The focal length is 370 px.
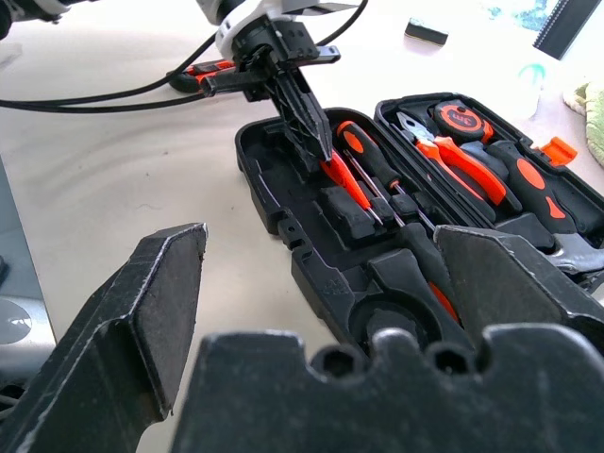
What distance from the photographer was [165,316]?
6.9 cm

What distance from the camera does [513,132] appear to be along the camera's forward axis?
1.260 ft

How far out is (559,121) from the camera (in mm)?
468

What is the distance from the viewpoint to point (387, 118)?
383 millimetres

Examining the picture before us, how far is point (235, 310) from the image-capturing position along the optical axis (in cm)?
23.1

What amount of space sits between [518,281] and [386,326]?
17.1 cm

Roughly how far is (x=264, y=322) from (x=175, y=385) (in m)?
0.160

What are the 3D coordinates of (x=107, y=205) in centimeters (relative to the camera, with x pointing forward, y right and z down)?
(27.3, -13.9, -1.4)

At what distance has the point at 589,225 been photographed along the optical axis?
0.312m

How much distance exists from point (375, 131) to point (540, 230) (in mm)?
164

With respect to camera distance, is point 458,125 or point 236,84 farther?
point 458,125

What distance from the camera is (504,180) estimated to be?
338 mm

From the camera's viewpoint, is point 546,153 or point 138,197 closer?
point 138,197

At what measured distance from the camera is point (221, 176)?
0.309 m

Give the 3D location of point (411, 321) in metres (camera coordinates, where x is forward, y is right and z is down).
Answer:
(0.236, 0.073, 0.061)

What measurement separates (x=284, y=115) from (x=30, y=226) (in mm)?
200

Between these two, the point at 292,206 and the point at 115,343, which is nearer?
the point at 115,343

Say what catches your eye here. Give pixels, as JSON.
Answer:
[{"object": "utility knife", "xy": [209, 69]}]
